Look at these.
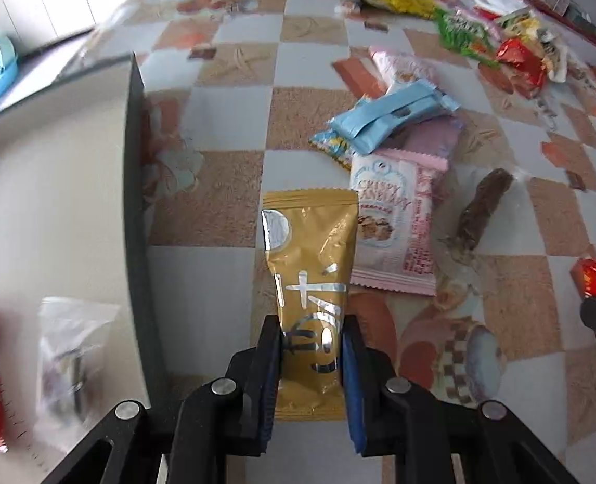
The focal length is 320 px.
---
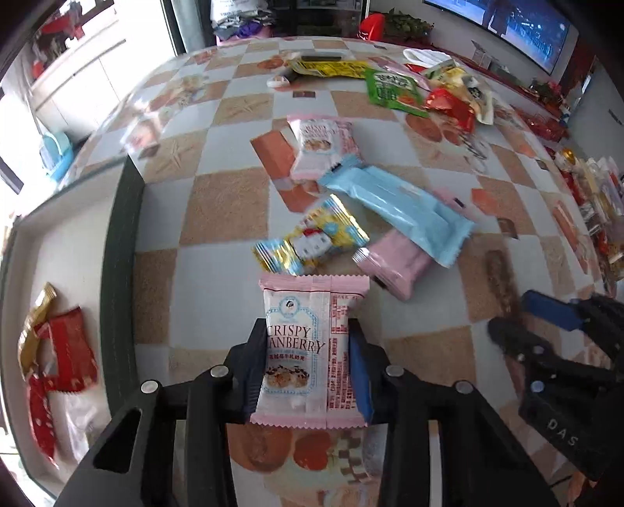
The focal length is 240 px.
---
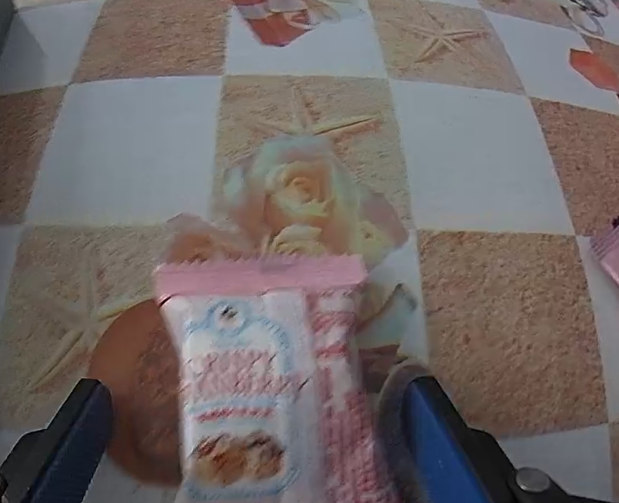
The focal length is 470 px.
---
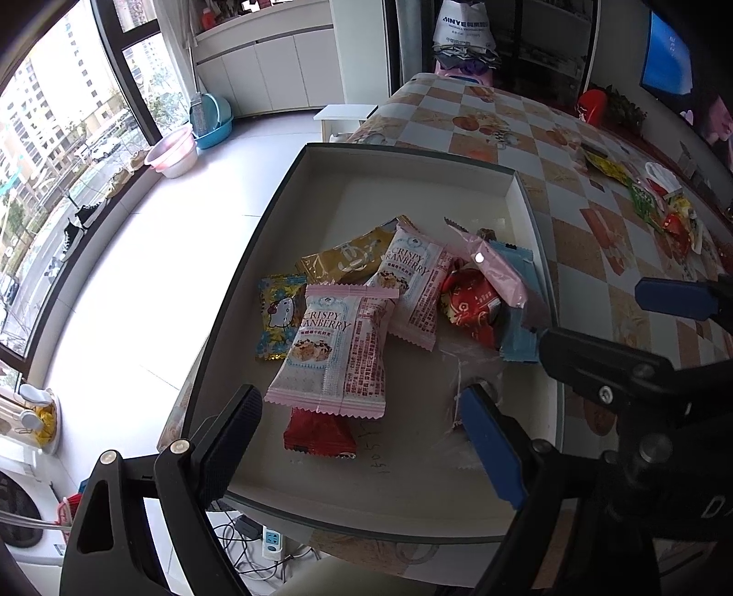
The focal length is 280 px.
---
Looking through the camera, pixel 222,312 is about 15.8 centimetres away.
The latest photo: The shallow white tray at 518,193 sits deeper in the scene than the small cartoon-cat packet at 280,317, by 3.2 centimetres.
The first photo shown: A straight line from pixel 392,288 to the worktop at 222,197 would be 10.4 centimetres long.
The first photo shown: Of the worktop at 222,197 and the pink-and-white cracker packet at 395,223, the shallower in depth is the pink-and-white cracker packet.
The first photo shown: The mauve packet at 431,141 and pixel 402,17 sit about 22.2 centimetres from each other.
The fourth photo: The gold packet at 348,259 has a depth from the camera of 18.7 centimetres.
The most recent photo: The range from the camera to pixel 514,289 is 12.7 centimetres.
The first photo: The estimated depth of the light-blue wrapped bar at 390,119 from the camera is 17.3 centimetres.
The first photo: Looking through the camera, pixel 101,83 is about 18.8 centimetres away.
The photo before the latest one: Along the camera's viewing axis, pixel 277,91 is 16.6 centimetres out.
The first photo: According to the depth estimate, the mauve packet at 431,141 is 18.2 centimetres from the camera.
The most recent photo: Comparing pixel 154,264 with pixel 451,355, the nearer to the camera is pixel 451,355.
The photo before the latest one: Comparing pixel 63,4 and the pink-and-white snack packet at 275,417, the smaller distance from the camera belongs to the pink-and-white snack packet at 275,417.
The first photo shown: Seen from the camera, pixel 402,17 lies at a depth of 28.6 centimetres.
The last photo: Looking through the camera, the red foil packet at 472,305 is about 15.5 centimetres away.
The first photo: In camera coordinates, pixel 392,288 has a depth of 15.2 centimetres.
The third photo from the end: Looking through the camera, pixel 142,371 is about 11.3 centimetres away.
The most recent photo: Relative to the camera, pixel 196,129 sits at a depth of 141.0 centimetres.
